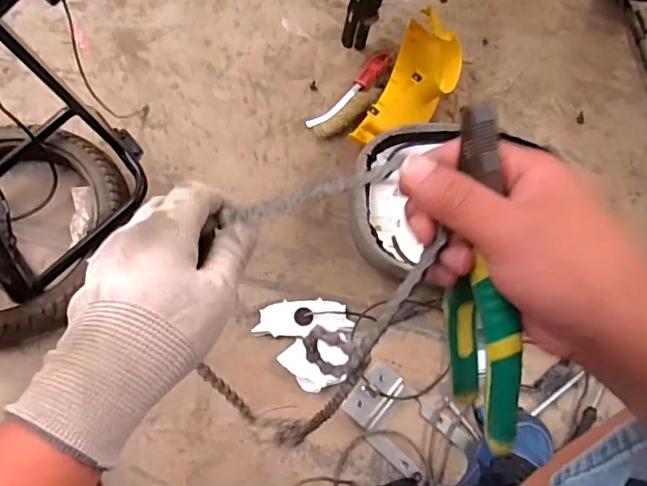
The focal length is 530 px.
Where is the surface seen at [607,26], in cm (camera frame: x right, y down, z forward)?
(65.3, -49.8, 120.9)

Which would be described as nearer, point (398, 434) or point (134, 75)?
point (398, 434)

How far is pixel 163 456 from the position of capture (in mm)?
756

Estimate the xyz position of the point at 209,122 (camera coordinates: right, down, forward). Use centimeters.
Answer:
(-21.6, -22.9, 99.7)

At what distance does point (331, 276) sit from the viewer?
881 mm

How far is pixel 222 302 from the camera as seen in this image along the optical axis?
0.906 feet

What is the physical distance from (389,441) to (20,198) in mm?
758

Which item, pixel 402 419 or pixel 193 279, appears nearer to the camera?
pixel 193 279

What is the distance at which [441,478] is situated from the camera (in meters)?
0.770

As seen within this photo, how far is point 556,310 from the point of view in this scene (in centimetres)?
23.2

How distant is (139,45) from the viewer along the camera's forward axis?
42.47 inches

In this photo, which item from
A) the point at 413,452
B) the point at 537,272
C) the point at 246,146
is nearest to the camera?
the point at 537,272

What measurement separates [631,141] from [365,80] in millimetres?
549

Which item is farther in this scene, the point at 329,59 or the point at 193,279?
the point at 329,59

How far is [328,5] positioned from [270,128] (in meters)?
0.355

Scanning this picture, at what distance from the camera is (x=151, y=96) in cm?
102.3

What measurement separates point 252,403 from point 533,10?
1072mm

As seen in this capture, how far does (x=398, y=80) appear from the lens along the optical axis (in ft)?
3.464

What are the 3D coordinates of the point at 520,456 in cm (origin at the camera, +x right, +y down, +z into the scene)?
(26.0, 28.1, 69.4)

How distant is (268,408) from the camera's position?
80.1 centimetres

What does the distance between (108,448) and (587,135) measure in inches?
42.17

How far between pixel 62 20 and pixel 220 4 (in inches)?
12.75

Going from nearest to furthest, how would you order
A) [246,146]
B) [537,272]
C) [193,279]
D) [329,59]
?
[537,272], [193,279], [246,146], [329,59]
